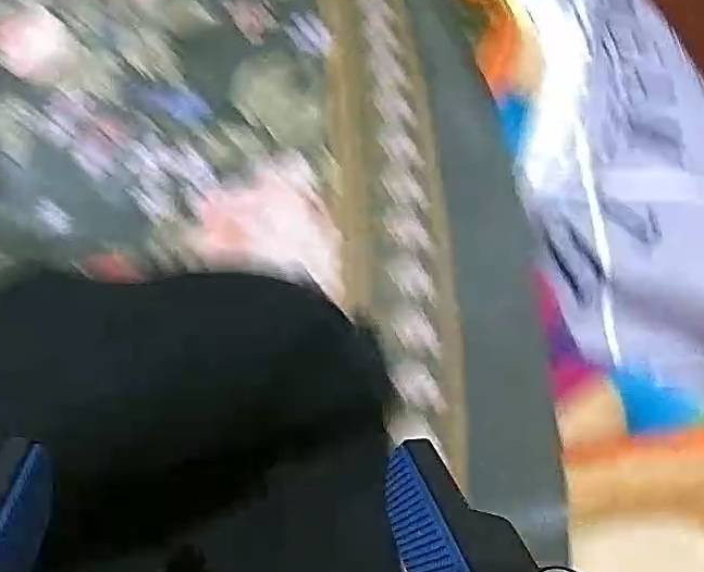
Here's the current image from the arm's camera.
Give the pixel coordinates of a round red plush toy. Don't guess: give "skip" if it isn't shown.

skip

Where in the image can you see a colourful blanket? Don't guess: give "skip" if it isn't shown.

670,179

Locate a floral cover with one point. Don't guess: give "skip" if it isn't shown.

39,27

